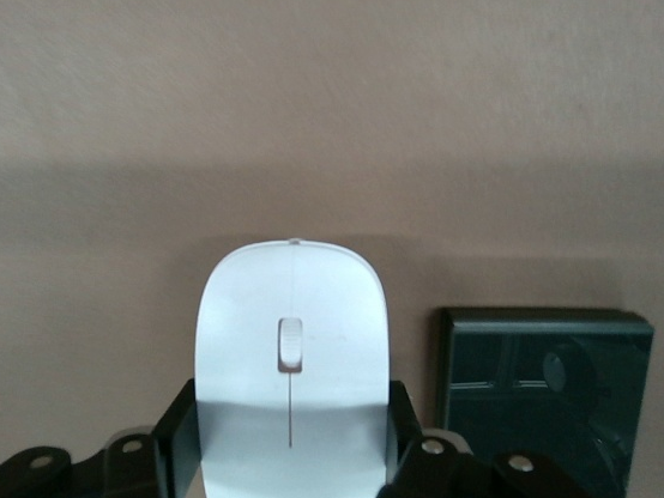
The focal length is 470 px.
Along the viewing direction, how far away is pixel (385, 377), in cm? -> Roughly 13 centimeters from the viewpoint.
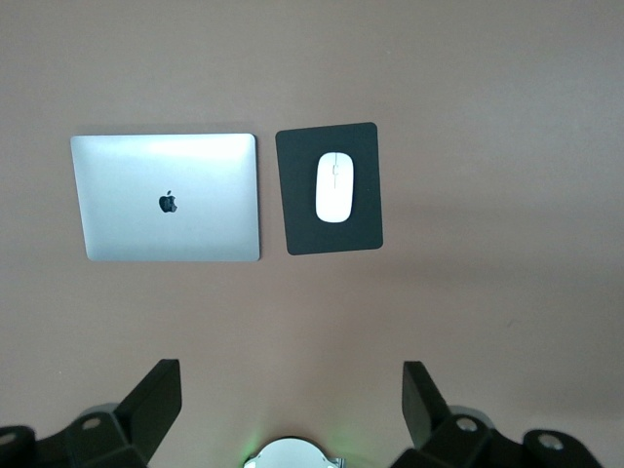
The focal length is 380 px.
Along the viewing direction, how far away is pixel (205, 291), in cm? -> Roughly 67 centimeters from the viewpoint.
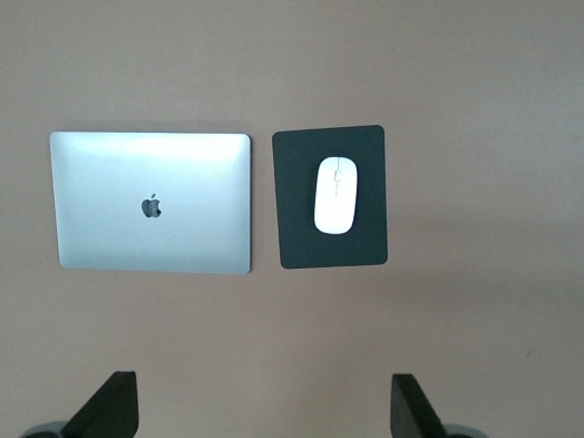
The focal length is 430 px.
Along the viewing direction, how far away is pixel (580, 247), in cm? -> Roughly 65 centimeters from the viewpoint.
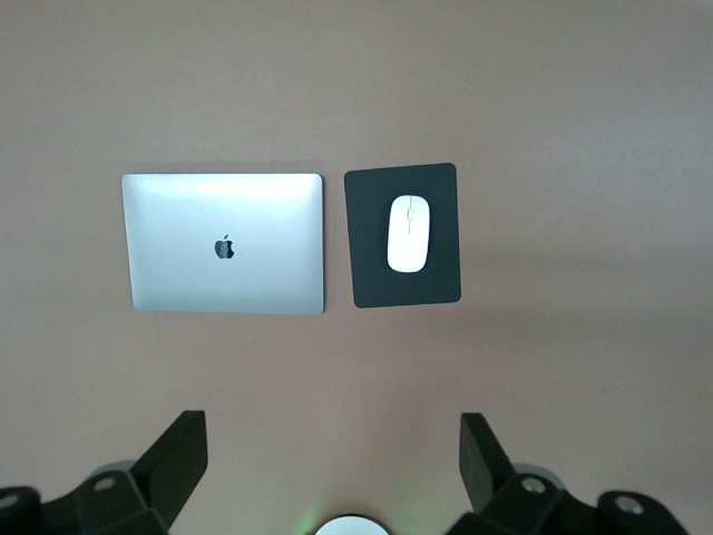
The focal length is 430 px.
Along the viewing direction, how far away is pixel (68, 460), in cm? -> Roughly 74 centimeters from the viewpoint.
